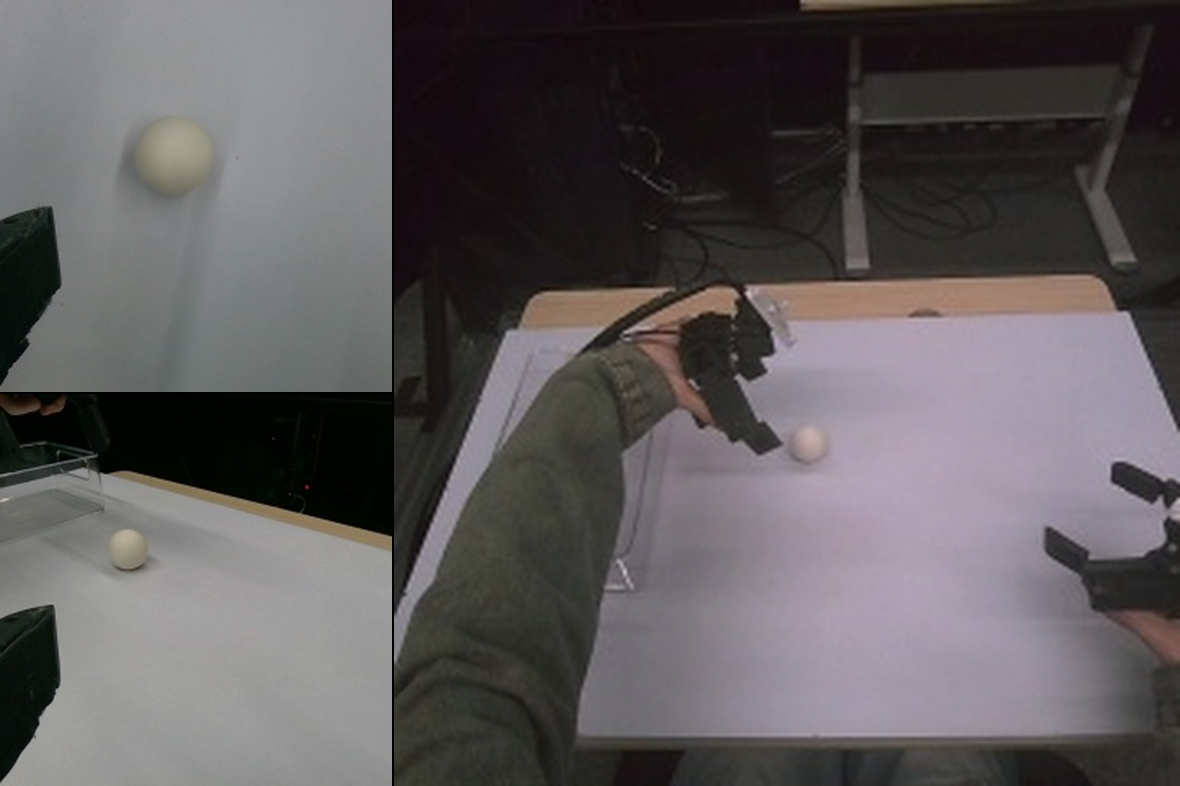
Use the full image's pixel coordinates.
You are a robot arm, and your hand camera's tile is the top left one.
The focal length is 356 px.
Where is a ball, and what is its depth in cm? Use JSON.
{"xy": [173, 154], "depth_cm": 17.0}
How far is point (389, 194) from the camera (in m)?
0.208
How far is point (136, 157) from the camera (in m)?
0.176
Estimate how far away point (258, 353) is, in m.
0.198
